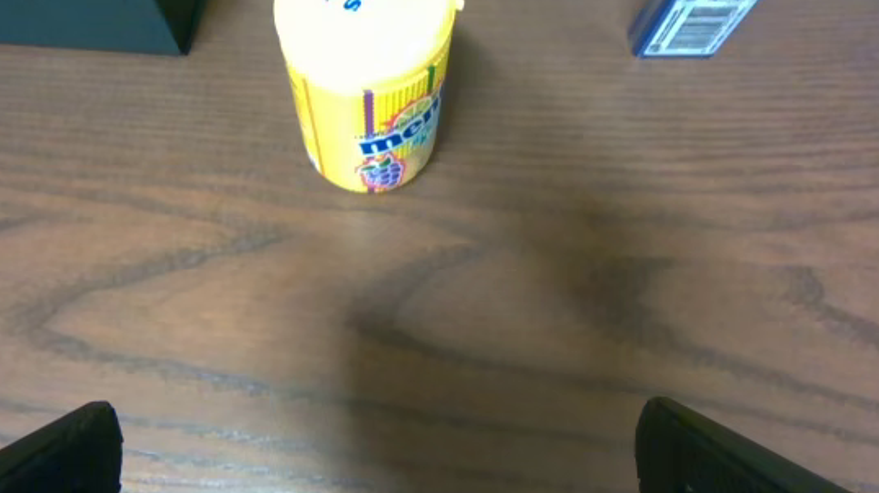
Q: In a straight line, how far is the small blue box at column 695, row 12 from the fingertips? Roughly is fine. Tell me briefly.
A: Close to 235 millimetres.
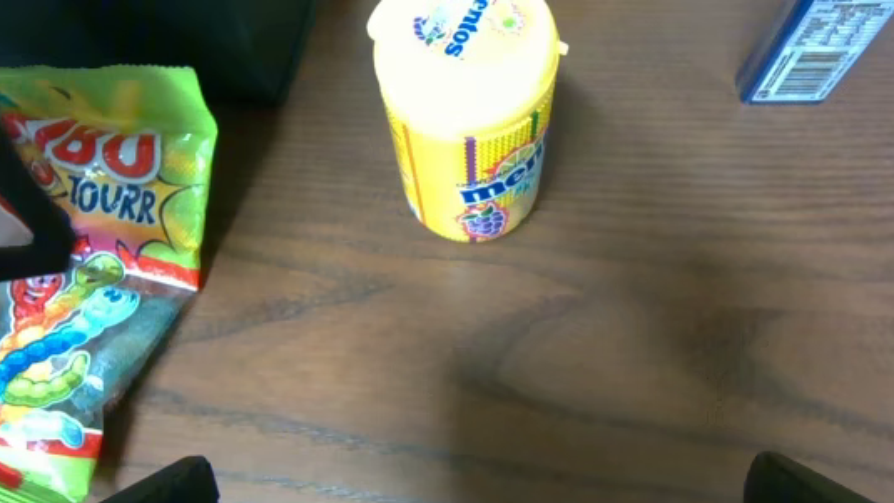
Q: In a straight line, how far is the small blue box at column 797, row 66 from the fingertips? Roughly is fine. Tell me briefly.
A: Close to 236 millimetres.
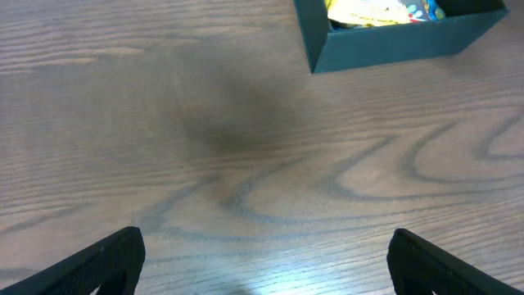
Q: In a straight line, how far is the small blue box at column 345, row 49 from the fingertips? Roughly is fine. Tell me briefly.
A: Close to 259 millimetres.
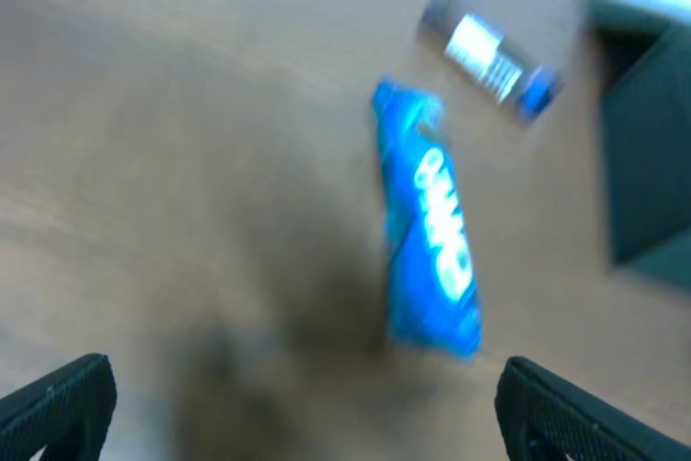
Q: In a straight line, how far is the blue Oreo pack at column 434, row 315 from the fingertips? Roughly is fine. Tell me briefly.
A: Close to 134 millimetres.
